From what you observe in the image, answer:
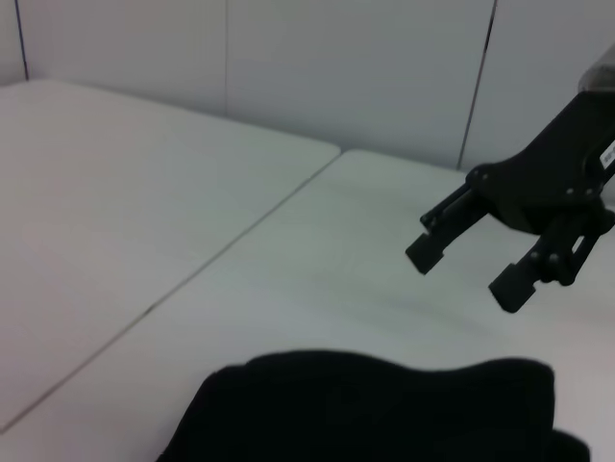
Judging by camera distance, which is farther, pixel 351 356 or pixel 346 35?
pixel 346 35

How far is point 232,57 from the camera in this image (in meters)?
0.916

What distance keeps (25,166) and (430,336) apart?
21.00 inches

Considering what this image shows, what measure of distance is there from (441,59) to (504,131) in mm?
133

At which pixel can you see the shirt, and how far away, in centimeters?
[384,409], 39.2 centimeters

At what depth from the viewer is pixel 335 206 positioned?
705mm

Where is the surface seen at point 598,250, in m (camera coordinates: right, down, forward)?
(0.329, 0.018, 0.655)

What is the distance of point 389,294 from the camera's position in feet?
1.796

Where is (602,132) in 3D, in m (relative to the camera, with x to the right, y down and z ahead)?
(0.192, -0.065, 0.377)

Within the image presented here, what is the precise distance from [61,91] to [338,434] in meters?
0.842

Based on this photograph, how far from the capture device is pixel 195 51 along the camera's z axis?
0.934 metres

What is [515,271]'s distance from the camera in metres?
0.375

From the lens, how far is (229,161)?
2.633 feet

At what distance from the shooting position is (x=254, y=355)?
456mm

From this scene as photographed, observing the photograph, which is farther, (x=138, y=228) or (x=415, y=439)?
(x=138, y=228)

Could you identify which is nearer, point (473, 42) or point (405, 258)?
point (405, 258)

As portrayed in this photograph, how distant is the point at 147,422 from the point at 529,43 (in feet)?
2.142

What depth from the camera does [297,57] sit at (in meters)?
0.878
